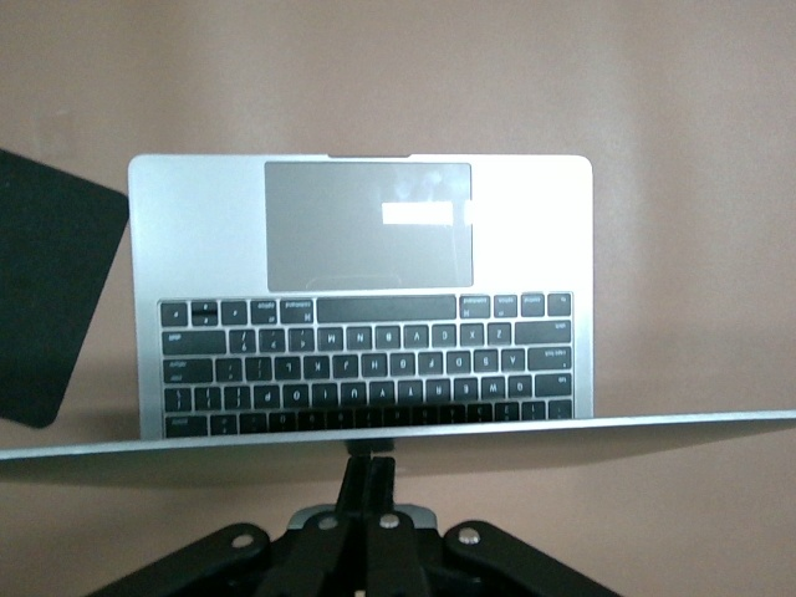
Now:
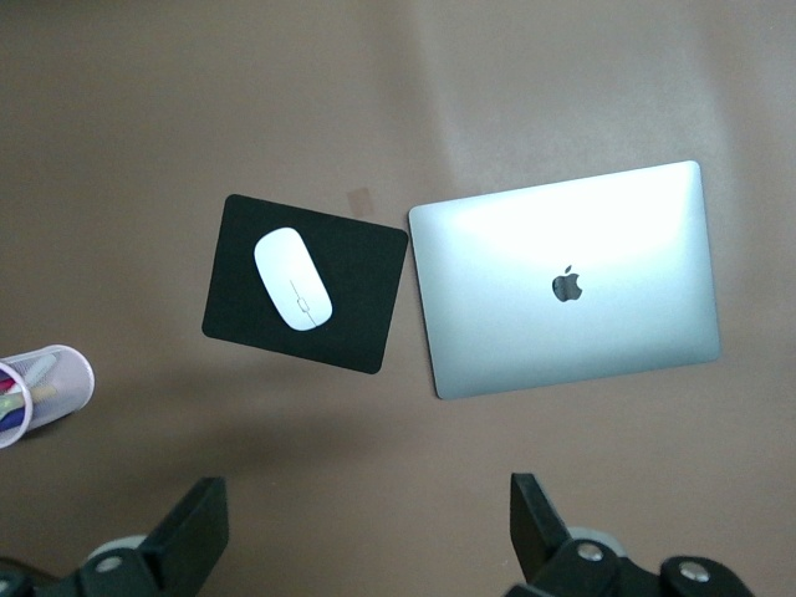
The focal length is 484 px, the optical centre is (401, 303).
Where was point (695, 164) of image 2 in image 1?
[586, 161]
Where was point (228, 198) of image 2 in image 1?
out of view
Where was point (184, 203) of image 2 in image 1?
out of view
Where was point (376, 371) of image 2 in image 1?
[47, 423]
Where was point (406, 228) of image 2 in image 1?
[125, 188]
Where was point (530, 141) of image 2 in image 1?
[348, 84]
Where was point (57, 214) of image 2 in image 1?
out of view
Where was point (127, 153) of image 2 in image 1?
out of view
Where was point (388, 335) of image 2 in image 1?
[76, 363]
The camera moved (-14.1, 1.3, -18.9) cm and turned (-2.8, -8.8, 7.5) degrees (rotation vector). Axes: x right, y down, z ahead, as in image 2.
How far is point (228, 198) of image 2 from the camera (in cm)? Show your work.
Match in image 1: out of view, so can't triangulate
Depth by eye ≈ 52.7 cm
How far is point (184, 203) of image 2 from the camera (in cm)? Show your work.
Match in image 1: out of view, so can't triangulate
Depth by eye ≈ 53.1 cm
